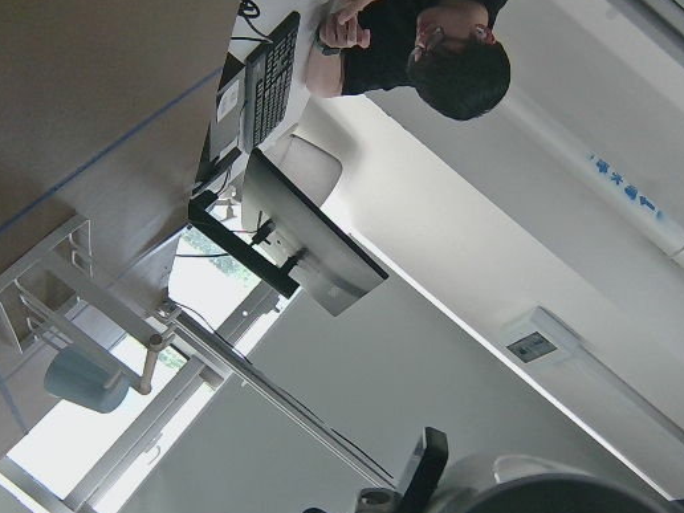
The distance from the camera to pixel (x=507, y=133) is 2.5 m.
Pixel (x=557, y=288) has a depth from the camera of 2.5 m.
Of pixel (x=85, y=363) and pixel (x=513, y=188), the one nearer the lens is pixel (x=85, y=363).
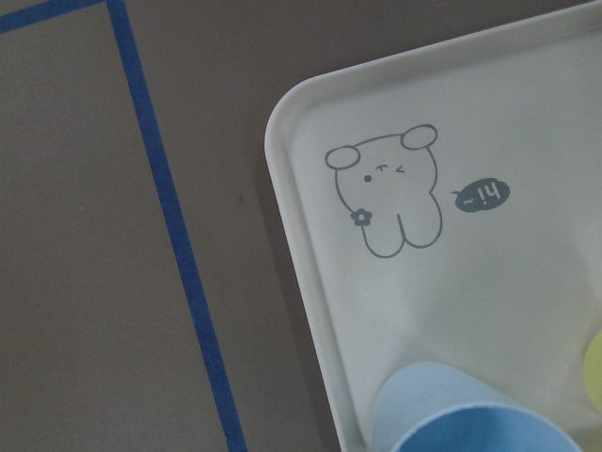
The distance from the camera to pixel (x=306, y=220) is 0.2 m.
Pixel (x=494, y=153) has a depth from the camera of 0.2 m.
